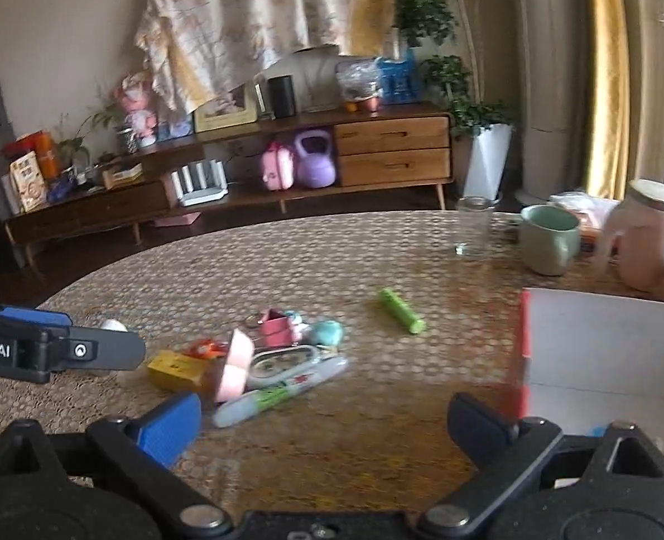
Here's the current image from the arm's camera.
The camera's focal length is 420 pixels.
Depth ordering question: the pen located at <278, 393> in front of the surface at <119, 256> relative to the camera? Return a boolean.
true

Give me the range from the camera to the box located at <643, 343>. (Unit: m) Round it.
0.29 m

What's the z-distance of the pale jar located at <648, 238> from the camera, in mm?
416 mm

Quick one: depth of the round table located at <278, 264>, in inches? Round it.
25 in

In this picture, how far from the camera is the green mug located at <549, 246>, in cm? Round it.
48 cm

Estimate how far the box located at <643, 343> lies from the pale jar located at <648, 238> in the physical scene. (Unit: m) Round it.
0.21 m

